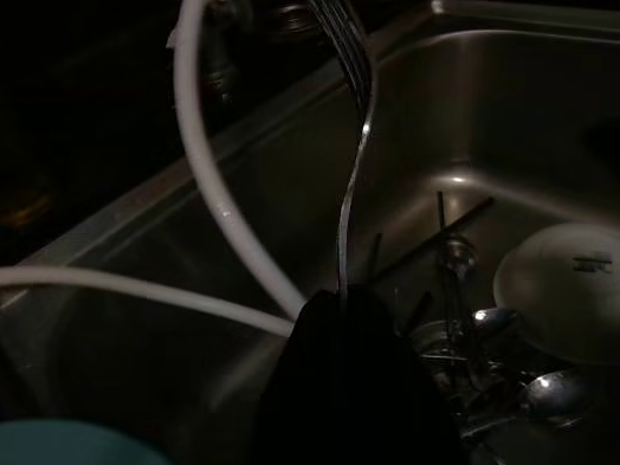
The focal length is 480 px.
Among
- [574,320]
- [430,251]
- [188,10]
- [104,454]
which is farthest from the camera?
[430,251]

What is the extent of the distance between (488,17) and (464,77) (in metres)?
0.063

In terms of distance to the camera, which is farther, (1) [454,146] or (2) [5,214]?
(1) [454,146]

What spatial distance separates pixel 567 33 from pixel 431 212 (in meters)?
0.225

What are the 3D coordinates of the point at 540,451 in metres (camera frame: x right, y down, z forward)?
(0.182, 0.173, 0.378)

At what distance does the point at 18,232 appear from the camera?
0.314 metres

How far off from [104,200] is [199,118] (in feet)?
0.478

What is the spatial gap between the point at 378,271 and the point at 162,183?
0.271 metres

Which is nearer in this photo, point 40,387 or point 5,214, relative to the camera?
point 40,387

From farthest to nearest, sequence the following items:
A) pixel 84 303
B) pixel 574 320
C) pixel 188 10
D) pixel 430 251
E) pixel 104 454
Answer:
pixel 430 251 > pixel 574 320 > pixel 84 303 > pixel 188 10 > pixel 104 454

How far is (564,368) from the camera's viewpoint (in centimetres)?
41.7

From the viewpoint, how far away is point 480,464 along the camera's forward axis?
1.246 feet

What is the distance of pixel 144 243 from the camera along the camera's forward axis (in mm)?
343

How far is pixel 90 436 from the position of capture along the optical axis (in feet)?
0.532

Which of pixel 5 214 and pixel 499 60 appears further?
pixel 499 60

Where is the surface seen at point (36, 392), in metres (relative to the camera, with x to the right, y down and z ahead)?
(-0.148, 0.086, 0.253)

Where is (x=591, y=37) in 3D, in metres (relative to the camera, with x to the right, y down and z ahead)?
(0.257, -0.179, 0.445)

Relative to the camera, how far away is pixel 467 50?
50.2 cm

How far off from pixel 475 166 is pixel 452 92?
0.322 ft

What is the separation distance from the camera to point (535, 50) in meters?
0.476

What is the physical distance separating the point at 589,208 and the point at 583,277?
0.114 m

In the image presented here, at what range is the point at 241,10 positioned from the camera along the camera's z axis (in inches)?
14.02

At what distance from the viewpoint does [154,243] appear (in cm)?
34.7
